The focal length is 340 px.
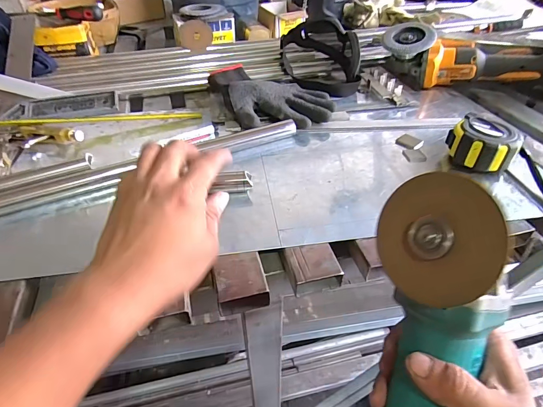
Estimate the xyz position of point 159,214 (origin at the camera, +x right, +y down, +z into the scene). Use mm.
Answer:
(-88, 9, 268)

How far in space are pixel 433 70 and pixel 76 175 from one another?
0.609 meters

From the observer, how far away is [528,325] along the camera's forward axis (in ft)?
3.290

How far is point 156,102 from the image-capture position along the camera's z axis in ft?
2.046

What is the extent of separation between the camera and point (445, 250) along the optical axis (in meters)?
0.226

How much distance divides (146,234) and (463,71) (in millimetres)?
623

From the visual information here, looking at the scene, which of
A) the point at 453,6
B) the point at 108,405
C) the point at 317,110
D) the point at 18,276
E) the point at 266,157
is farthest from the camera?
the point at 453,6

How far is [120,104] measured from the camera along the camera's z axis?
0.615m

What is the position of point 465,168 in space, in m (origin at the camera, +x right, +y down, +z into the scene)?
(0.257, -0.046, 0.455)

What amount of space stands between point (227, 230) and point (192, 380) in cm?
71.7

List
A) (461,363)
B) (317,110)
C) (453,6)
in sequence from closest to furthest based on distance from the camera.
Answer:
1. (461,363)
2. (317,110)
3. (453,6)

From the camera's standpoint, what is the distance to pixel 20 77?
0.589m

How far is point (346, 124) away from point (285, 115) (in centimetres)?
10.4

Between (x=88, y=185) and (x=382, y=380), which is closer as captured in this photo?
(x=382, y=380)

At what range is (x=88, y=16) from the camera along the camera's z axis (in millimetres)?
699

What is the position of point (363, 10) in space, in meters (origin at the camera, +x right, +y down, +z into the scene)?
(0.233, -0.488, 0.869)

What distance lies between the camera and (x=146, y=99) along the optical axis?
628mm

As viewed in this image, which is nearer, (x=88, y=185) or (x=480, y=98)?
(x=88, y=185)

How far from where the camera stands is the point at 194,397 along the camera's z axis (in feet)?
2.868

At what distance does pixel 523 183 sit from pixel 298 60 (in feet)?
1.622

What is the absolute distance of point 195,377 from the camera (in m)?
0.920

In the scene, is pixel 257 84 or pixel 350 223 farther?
pixel 257 84

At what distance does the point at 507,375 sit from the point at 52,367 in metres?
0.302
